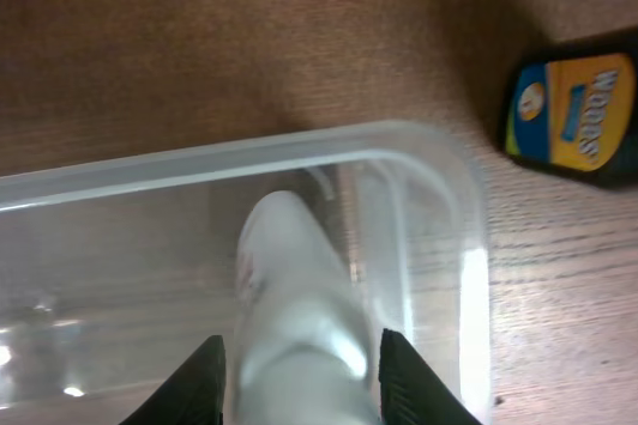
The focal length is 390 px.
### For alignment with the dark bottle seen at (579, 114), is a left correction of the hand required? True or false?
false

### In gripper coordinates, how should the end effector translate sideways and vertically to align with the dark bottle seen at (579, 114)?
right 9.5 cm / up 4.9 cm

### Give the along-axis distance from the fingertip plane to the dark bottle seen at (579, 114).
~5.6 cm

